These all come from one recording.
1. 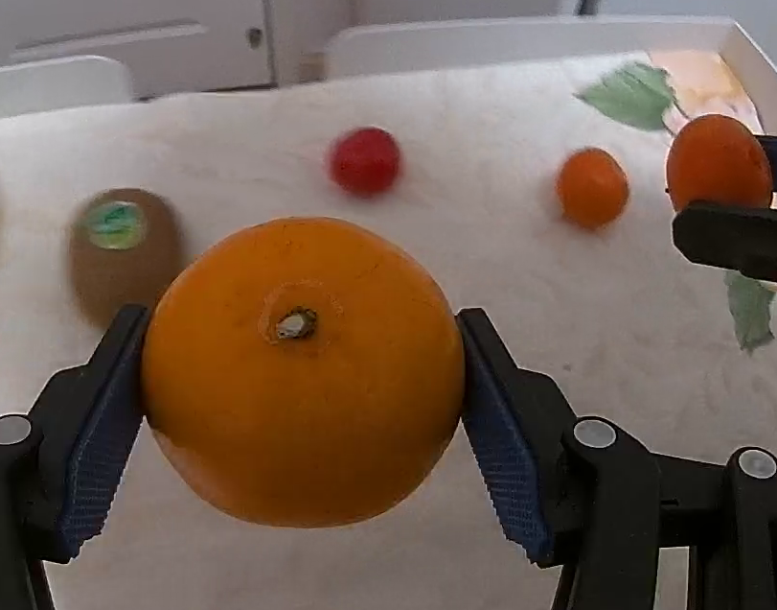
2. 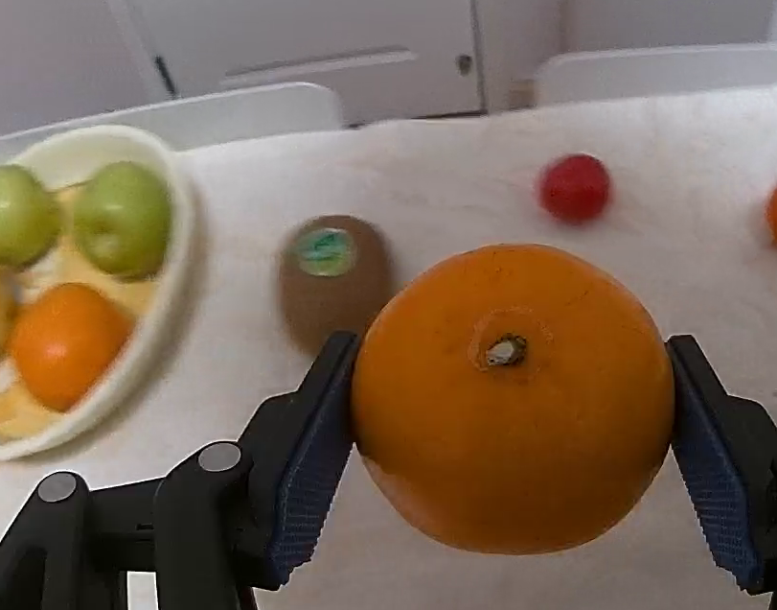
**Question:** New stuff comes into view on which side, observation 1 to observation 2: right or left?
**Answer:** Left

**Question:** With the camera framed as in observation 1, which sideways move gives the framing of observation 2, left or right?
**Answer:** Left

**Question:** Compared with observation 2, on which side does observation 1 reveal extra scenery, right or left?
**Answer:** Right

